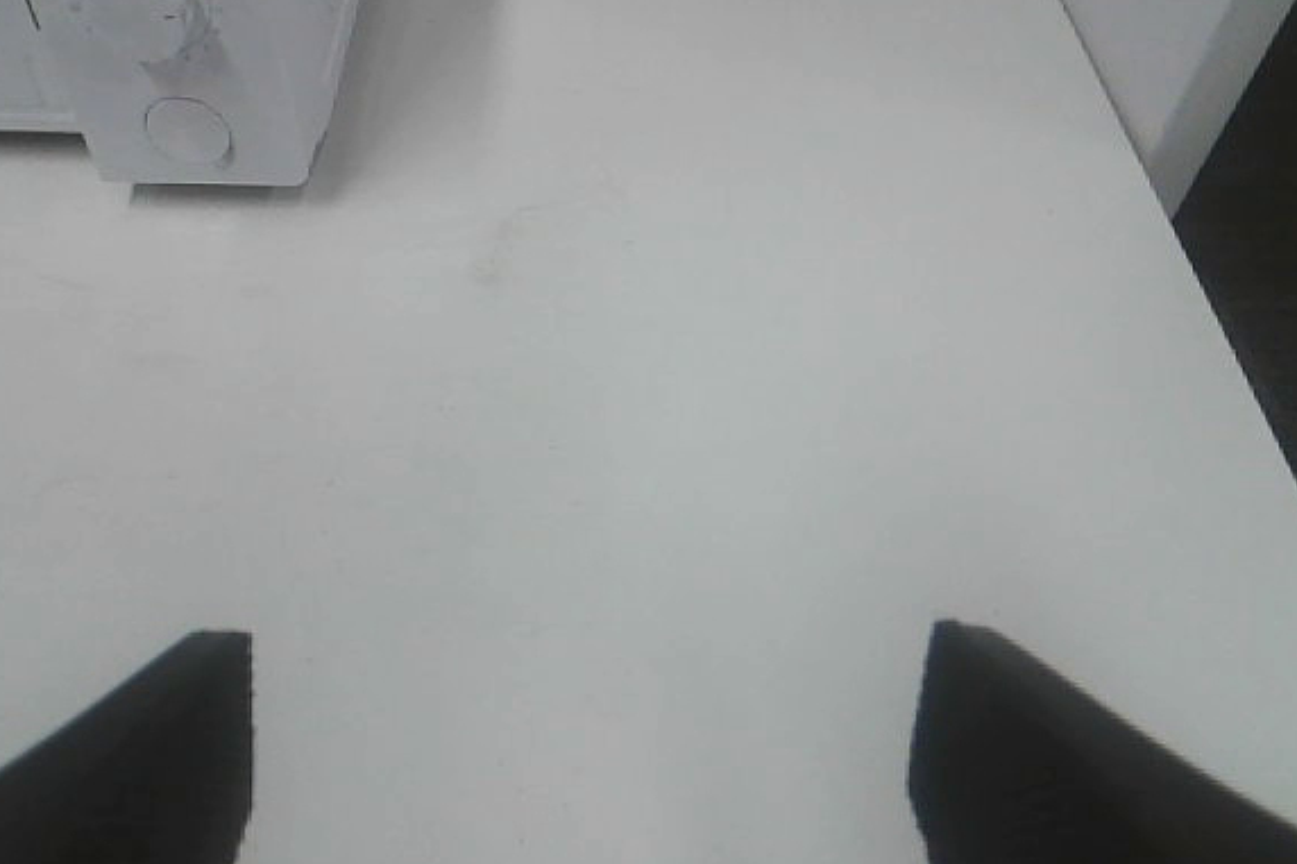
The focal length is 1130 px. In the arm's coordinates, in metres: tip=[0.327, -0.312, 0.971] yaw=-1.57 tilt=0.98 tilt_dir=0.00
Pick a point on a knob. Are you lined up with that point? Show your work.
Knob: pixel (137, 5)
Spot straight below the gripper: below the image
Gap right in the image ≈ -0.161 m
Gap up in the image ≈ 0.328 m
Image right, in the arm's axes = (cos(yaw), sin(yaw)) = (cos(-1.57), sin(-1.57)) = (0.001, -1.000)
Image up, in the arm's axes = (-sin(yaw), cos(yaw)) = (1.000, 0.001)
Move = gap right × image right + gap up × image up = -0.161 × (0.001, -1.000) + 0.328 × (1.000, 0.001) = (0.328, 0.161) m
New position = tip + move = (0.327, -0.312) + (0.328, 0.161) = (0.655, -0.151) m
Distance to move = √(0.328² + 0.161²) = 0.365 m
Lined up (within 0.02 m)? 0.365 ≥ 0.02, so no
